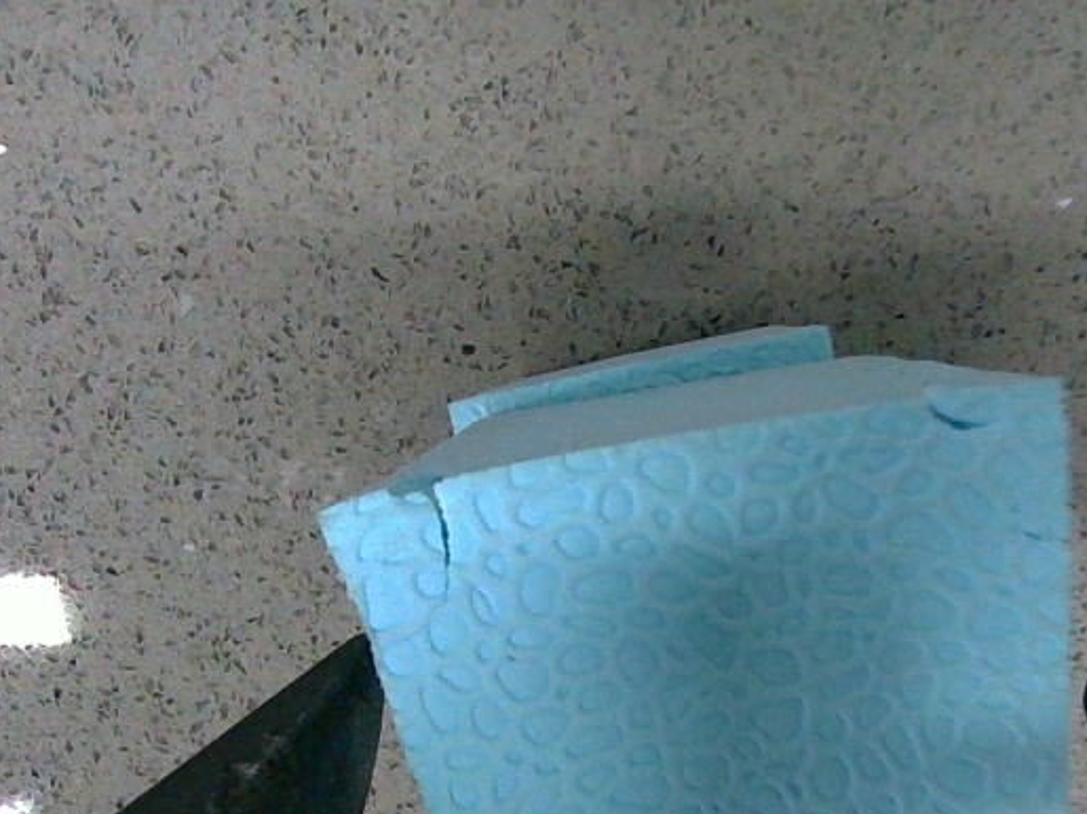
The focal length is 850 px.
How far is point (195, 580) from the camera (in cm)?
19.1
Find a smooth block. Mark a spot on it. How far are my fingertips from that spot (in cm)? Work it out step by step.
Where the fingertips would meet: pixel (734, 671), depth ≈ 10.2 cm
Smooth block: pixel (718, 637), depth ≈ 7.1 cm
Ahead = object depth - fingertip depth = 7.1 - 10.2 = -3.1 cm
Right of the fingertips ≈ -0.4 cm
Down from the fingertips ≈ -0.8 cm
Distance = sqrt(ahead^2 + right^2 + down^2) = sqrt((-3.1)^2 + (-0.4)^2 + (-0.8)^2) = 3.2 cm
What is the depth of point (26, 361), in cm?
18.2
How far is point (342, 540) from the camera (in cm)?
7.0
